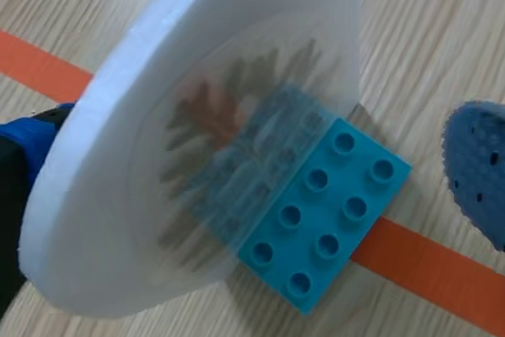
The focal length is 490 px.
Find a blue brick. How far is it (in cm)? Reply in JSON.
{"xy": [347, 181], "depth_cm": 17.6}
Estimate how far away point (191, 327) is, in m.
0.20
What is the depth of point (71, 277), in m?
0.09
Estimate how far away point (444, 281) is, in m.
0.18
